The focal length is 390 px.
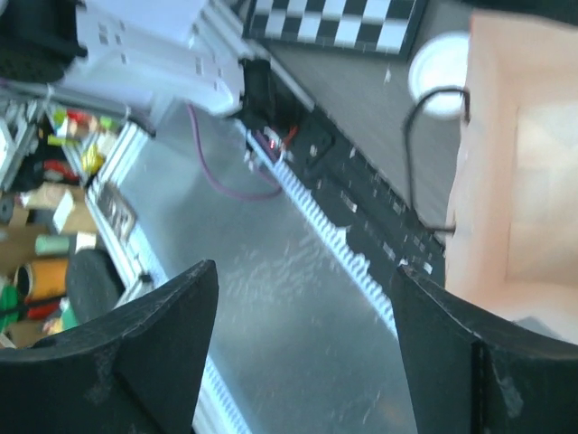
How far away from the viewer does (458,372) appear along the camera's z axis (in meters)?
0.084

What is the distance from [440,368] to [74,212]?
1.127 metres

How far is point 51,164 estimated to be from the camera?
120.5 cm

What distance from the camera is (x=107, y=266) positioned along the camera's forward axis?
106.8 centimetres

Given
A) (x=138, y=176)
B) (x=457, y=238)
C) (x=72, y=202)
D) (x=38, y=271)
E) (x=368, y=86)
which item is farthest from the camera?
(x=38, y=271)

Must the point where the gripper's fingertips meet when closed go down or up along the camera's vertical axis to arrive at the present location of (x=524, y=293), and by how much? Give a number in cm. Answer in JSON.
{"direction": "down", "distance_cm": 7.0}

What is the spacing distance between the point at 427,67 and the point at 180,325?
18.67 inches

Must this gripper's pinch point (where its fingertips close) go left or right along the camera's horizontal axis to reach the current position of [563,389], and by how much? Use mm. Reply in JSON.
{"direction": "right", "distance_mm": 31}

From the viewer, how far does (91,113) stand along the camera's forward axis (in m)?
0.793

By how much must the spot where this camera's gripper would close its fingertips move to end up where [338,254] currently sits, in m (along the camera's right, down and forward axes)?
(0.069, 0.037, 0.437)

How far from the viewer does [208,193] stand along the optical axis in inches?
29.73

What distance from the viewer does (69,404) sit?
0.062 meters

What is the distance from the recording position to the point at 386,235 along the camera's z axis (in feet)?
1.779

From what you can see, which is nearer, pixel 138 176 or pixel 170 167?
pixel 170 167

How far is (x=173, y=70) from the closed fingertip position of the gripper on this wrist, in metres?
0.366

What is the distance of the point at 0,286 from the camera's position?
2351mm

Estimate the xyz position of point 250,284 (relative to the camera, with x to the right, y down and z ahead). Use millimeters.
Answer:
(-66, 118, 686)

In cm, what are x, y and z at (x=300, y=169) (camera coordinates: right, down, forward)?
(1.9, -7.6, 63.1)

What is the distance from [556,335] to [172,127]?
747 mm

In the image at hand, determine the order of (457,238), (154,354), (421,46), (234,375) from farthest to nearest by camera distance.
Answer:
(234,375), (421,46), (457,238), (154,354)

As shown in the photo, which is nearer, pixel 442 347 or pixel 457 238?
pixel 442 347

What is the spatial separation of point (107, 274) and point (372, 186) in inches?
32.11

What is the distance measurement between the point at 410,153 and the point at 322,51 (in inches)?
8.70

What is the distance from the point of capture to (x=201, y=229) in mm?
764

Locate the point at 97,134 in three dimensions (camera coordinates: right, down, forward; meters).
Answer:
(-0.472, -0.204, 0.990)

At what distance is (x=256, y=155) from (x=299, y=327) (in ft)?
0.979

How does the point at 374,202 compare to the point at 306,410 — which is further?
the point at 306,410
